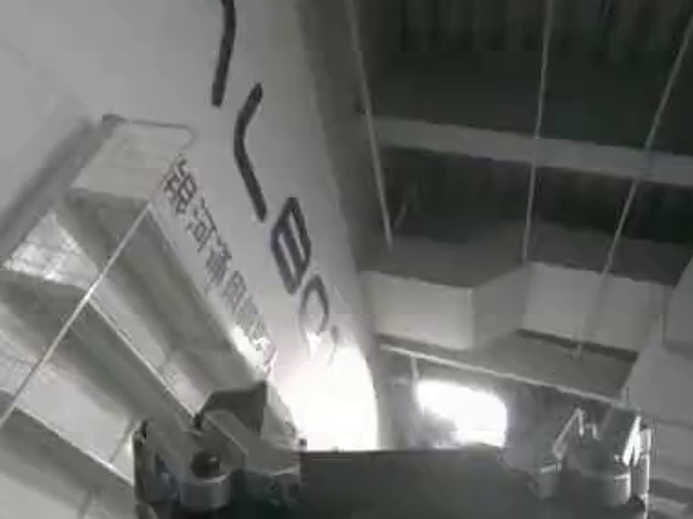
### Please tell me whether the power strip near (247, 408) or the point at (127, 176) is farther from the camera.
No power strip visible

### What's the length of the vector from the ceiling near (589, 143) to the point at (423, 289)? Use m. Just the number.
2.4

